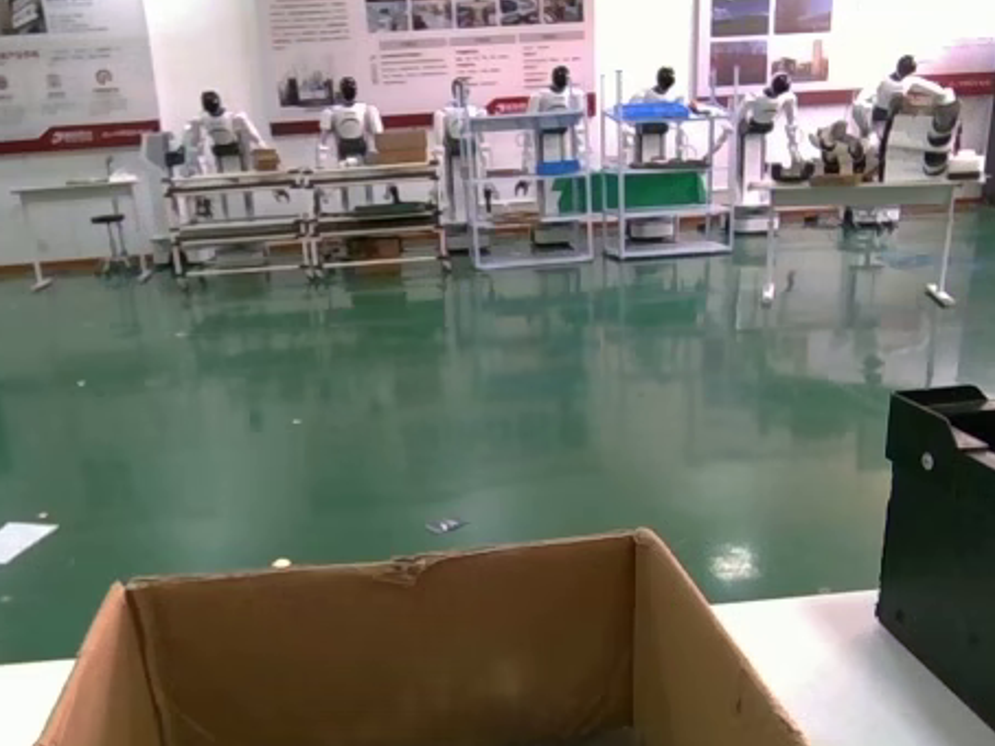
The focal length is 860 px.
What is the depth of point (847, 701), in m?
0.512
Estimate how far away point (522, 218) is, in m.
6.249
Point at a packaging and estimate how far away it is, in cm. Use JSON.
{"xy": [288, 674], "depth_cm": 39.8}
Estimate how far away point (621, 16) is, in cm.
659.6
